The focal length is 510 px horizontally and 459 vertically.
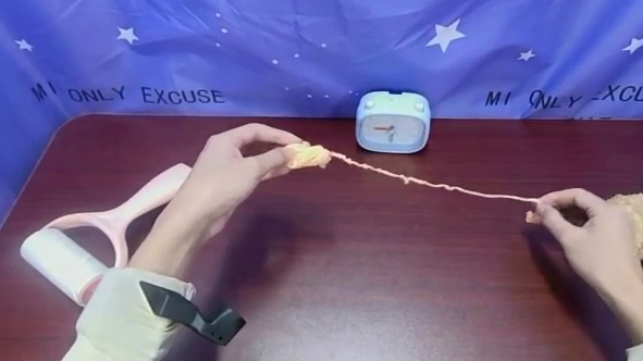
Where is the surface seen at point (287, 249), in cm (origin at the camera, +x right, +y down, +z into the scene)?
(-3.8, 8.7, 57.7)

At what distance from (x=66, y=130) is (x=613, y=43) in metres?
0.726

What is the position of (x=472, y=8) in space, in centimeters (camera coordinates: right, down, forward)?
(16.3, -20.6, 53.8)

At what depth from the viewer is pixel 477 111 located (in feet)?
2.287

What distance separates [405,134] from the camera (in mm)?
638

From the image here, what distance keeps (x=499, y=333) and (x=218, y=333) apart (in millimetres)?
289

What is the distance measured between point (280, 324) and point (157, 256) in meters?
0.185

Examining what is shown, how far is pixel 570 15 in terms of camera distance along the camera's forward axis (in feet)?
1.869

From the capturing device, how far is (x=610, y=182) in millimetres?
603

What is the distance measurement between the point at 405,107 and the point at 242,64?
0.209 m

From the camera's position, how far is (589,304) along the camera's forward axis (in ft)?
1.677

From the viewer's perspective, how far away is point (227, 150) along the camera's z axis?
43.2 cm

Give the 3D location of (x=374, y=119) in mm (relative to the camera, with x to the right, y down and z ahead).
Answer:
(66, -83, 623)

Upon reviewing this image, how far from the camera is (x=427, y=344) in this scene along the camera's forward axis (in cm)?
49.4

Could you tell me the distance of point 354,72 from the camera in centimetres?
61.5

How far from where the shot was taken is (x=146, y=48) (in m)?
0.646

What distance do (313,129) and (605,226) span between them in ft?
1.299
